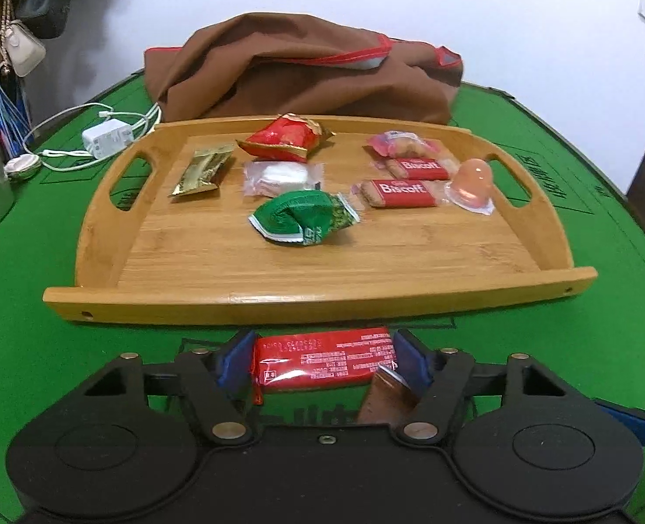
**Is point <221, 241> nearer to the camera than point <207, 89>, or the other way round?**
point <221, 241>

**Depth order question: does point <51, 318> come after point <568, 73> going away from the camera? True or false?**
false

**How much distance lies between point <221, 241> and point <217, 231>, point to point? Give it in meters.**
0.011

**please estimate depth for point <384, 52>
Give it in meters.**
0.314

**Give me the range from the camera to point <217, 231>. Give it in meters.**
0.215

